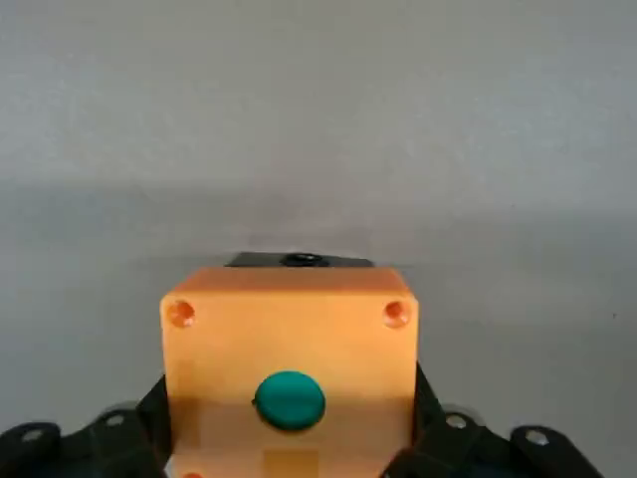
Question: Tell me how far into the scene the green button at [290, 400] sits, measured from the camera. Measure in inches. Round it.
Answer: 5 inches

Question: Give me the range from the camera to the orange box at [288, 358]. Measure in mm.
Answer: 116 millimeters

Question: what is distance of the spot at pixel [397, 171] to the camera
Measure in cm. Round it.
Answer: 19 centimeters

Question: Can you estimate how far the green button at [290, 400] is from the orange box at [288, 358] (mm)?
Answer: 13 millimeters

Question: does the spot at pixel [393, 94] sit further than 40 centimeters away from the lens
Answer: Nope

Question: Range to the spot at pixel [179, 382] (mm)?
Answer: 118 millimeters

